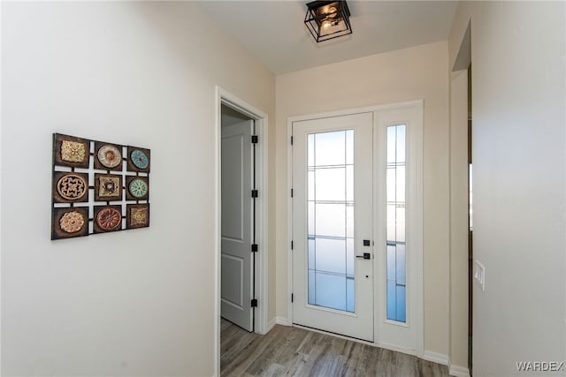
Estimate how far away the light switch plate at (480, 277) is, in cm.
134.7
